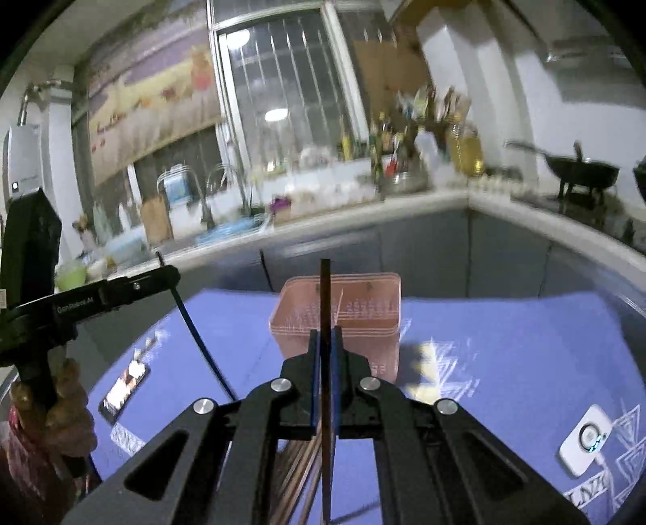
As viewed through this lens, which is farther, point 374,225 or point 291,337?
point 374,225

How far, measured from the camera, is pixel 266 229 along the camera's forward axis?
804 millimetres

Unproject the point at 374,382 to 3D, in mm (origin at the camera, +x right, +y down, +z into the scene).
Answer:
(17, 36, 78)

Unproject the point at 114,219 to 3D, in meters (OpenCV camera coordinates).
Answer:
(-1.403, -0.381, 1.178)

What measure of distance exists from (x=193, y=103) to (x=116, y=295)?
145.4 cm

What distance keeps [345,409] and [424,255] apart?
84.5 centimetres

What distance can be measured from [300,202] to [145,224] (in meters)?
0.949

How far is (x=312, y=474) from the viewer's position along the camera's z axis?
0.212 metres

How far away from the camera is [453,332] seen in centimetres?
36.5

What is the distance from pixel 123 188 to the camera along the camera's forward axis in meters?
1.123

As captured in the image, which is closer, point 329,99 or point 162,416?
point 162,416

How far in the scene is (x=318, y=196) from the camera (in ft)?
3.261

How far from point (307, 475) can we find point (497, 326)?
1.204ft

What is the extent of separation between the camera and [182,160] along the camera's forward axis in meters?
1.154

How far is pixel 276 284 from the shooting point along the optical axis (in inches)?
32.33

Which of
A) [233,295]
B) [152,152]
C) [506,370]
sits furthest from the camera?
[152,152]

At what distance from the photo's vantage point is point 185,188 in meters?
1.138
